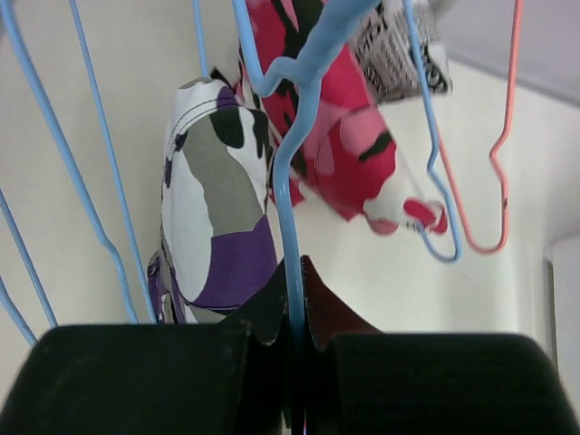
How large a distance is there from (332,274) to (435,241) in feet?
0.604

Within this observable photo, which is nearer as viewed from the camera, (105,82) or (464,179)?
(105,82)

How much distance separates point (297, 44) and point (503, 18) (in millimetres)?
453

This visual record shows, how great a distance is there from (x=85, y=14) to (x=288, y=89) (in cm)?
35.6

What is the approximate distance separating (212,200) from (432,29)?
259 millimetres

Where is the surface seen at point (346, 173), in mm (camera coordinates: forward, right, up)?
(293, 43, 37)

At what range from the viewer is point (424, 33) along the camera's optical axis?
30.2 cm

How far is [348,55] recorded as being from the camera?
0.925 feet

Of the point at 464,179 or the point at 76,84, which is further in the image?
the point at 464,179

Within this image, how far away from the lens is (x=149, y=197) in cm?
46.2

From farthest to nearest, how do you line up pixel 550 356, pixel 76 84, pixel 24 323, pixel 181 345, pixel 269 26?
1. pixel 550 356
2. pixel 76 84
3. pixel 24 323
4. pixel 269 26
5. pixel 181 345

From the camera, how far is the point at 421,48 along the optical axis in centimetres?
29.9

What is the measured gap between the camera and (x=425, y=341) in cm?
3.3

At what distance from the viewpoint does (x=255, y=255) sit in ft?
0.571

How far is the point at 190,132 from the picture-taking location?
17.9 centimetres

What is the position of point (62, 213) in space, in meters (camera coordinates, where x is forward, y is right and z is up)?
(0.433, -0.286, 0.006)

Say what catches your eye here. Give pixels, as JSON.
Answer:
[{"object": "pink hanger", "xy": [504, 217]}, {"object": "blue hanger", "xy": [292, 263]}]

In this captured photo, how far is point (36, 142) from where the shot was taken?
0.437 metres
